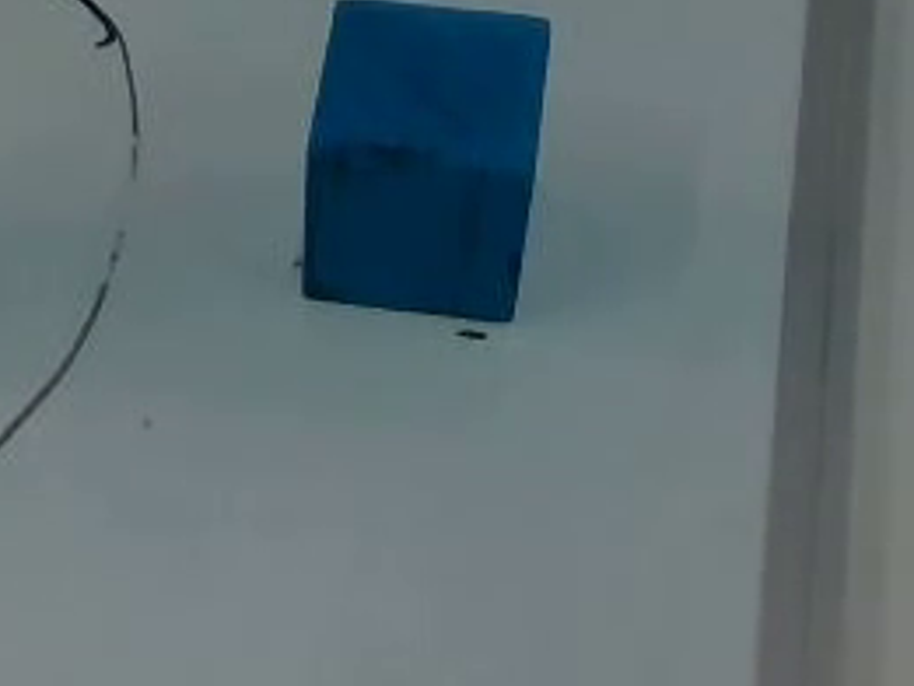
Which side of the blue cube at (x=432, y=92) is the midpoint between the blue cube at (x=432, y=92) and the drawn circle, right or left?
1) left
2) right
1) left
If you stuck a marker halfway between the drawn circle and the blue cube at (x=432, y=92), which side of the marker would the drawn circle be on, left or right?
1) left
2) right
1) left
